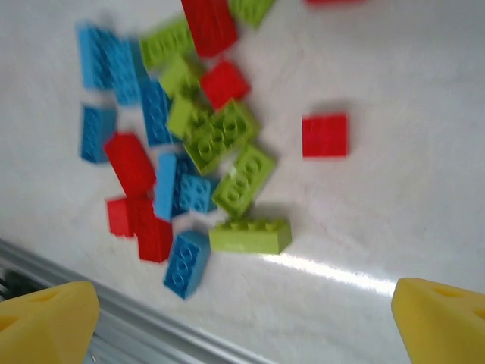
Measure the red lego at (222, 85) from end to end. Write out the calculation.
Real size: about 3.3 cm
Opposite edges: (207, 95), (240, 74)
Apparent size = sqrt((240 - 207)^2 + (95 - 74)^2) = 39 px
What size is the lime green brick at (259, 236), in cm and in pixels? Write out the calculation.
Real size: about 7.0 cm
Opposite edges: (209, 236), (291, 236)
Apparent size = 291 - 209 = 82 px
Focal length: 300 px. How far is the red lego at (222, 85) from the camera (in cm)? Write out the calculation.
Distance from the camera = focal length * real size / apparent size = 300 * 3.3 / 39 = 25.4 cm
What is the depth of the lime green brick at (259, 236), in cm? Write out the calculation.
Distance from the camera = focal length * real size / apparent size = 300 * 7.0 / 82 = 25.6 cm
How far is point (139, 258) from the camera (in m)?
0.352
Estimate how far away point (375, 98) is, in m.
0.213
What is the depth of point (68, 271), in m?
0.426
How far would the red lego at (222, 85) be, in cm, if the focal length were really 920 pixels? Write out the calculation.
Distance from the camera = focal length * real size / apparent size = 920 * 3.3 / 39 = 77.8 cm
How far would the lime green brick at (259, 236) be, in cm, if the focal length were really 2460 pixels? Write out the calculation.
Distance from the camera = focal length * real size / apparent size = 2460 * 7.0 / 82 = 210.0 cm
